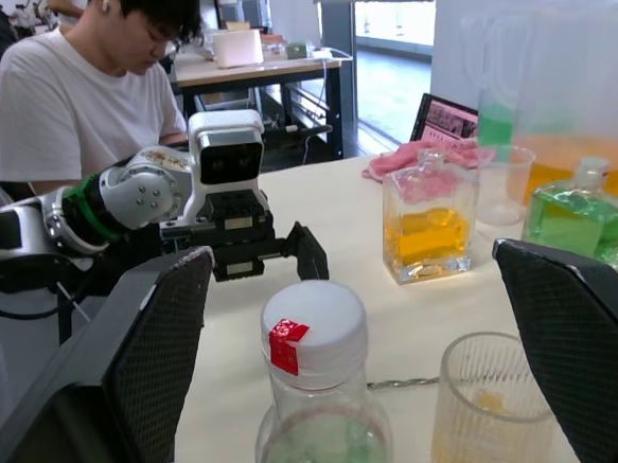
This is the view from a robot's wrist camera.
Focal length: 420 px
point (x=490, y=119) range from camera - 684 mm
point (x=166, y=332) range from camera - 73 mm
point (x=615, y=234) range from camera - 413 mm
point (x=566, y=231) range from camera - 433 mm
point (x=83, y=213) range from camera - 360 mm
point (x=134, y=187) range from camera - 348 mm
